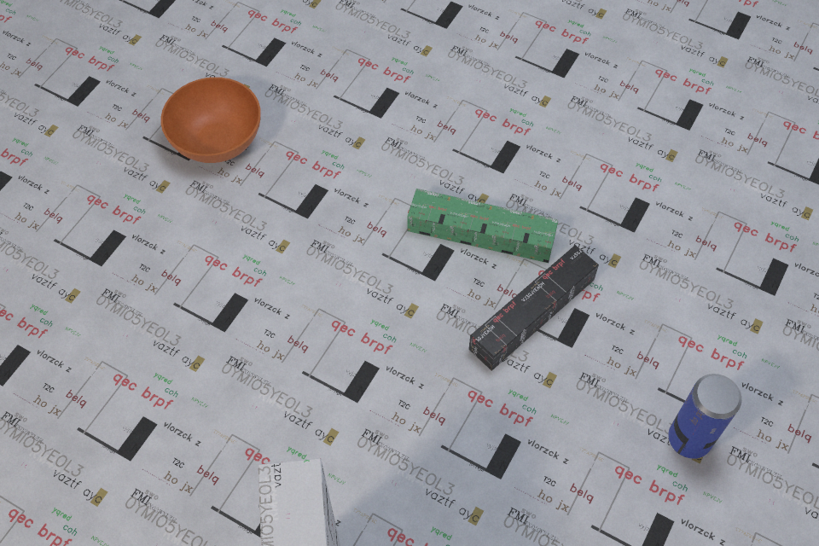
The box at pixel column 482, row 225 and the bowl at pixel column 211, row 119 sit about 0.4m from each other.
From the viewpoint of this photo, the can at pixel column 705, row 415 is 1.1m away.
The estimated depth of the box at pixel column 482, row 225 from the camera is 1.4m.
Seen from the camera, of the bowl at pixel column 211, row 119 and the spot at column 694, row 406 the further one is the bowl at pixel column 211, row 119.
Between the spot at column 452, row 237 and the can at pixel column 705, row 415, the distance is 0.4m.
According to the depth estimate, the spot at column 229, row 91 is 1.5m from the camera.
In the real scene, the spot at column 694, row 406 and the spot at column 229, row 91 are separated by 0.8m, point to point.
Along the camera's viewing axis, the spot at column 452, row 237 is 1.4m out.
